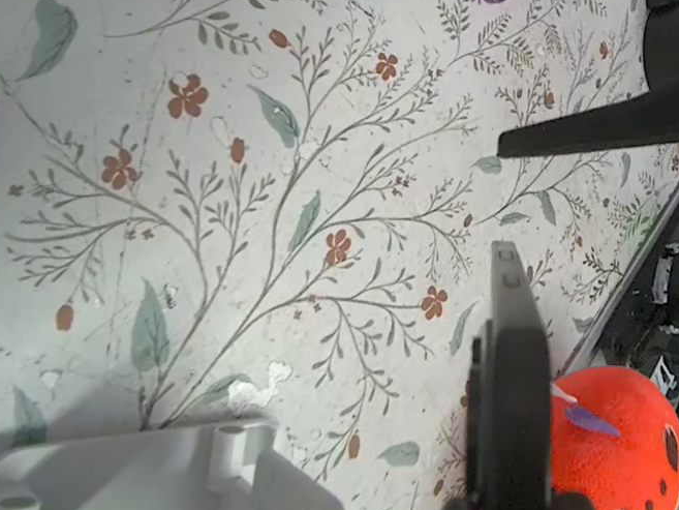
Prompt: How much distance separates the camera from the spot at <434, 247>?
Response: Estimated at 38.4 cm.

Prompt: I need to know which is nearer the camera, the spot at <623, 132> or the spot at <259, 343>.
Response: The spot at <623, 132> is nearer.

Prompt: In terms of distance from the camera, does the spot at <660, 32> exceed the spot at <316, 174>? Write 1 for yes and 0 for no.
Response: 1

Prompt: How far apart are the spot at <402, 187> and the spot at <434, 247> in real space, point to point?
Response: That's roughly 4.0 cm.

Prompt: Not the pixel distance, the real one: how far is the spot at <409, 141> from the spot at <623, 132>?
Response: 23.2 cm or so.

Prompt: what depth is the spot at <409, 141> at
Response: 36.6 cm from the camera.

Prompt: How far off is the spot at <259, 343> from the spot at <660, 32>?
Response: About 38.8 cm.

